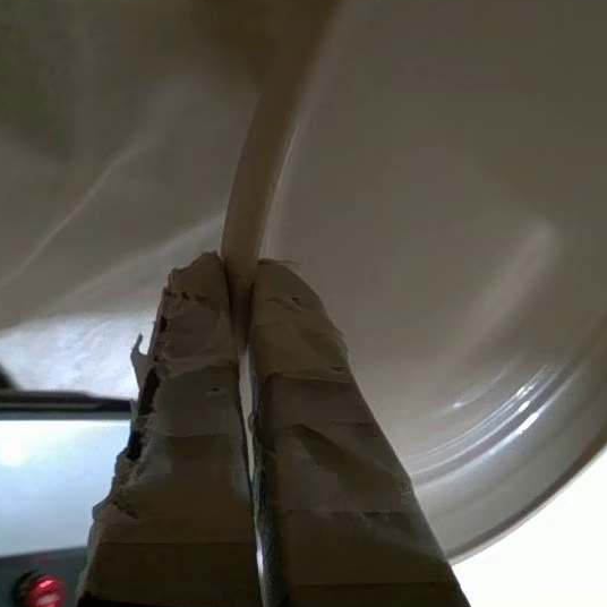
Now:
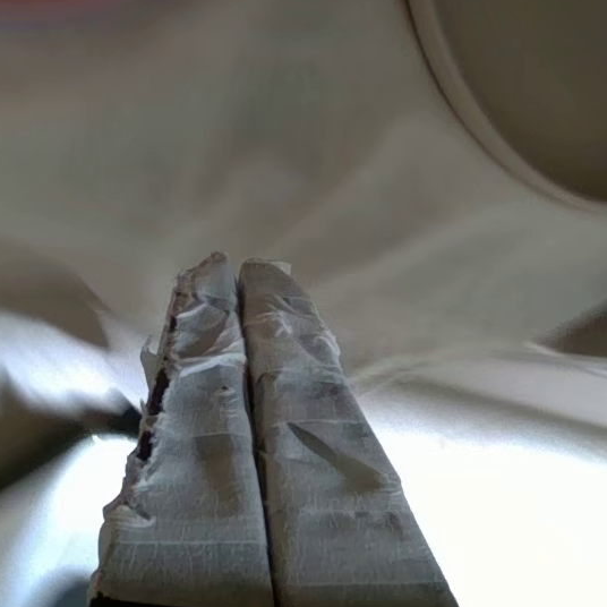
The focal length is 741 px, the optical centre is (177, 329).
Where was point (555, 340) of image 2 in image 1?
hidden
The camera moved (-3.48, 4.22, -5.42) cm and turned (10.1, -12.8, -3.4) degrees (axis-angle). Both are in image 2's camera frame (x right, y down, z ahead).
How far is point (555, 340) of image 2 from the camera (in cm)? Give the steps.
Same point in image 1: hidden, so can't triangulate
Depth by eye ≈ 39.6 cm
